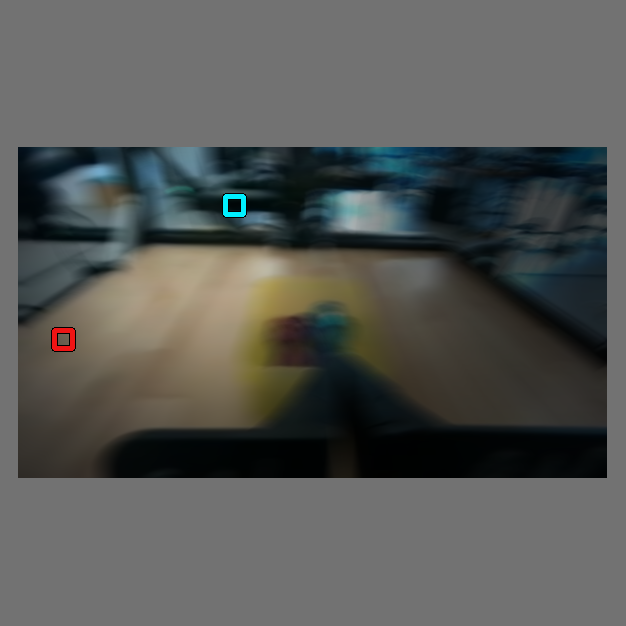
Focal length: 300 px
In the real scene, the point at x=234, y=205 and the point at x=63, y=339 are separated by 758 millimeters, point to point.
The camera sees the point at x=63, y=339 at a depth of 359 millimeters.
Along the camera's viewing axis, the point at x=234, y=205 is 1004 millimeters out.
